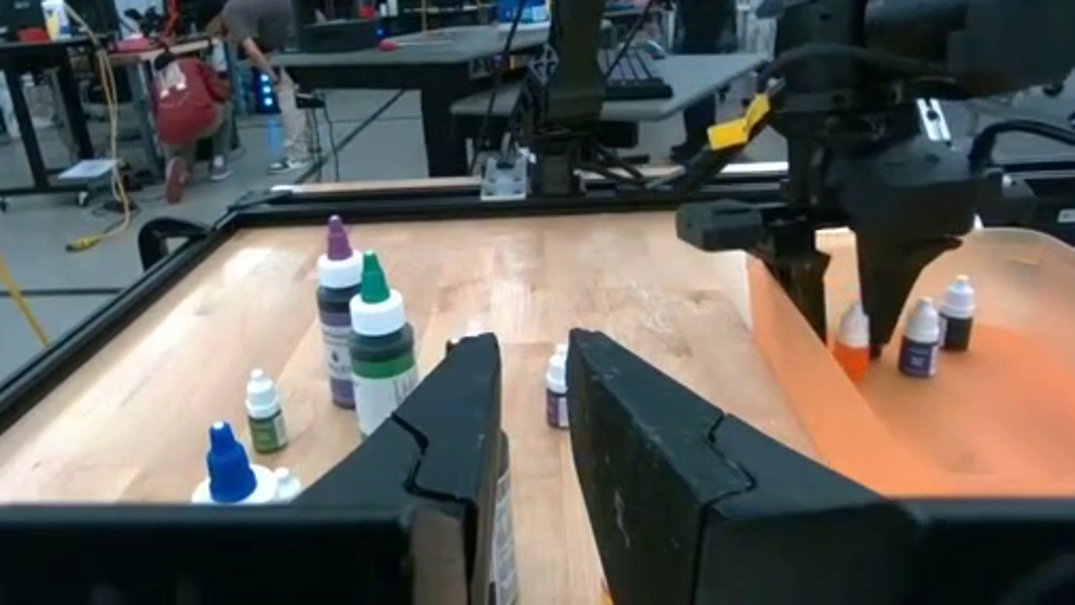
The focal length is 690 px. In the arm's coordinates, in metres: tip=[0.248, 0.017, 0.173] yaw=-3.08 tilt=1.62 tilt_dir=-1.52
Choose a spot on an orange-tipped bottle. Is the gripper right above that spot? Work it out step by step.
Orange-tipped bottle: pixel (854, 335)
Spot straight below the gripper: below the image
Gap right in the image ~ 0.216 m
Gap up in the image ~ 0.275 m
Image right, in the arm's axes = (cos(yaw), sin(yaw)) = (cos(-3.08), sin(-3.08)) = (-0.998, -0.062)
Image up, in the arm's axes = (-sin(yaw), cos(yaw)) = (0.062, -0.998)
Move = gap right * image right + gap up * image up = 0.216 * (-0.998, -0.062) + 0.275 * (0.062, -0.998) = (-0.199, -0.288) m
Goal = tip + move = (0.248, 0.017) + (-0.199, -0.288) = (0.049, -0.271) m
Length of the move = sqrt((-0.199)**2 + (-0.288)**2) = 0.350 m
Lined up (within 0.02 m)? 0.350 >= 0.02, so no
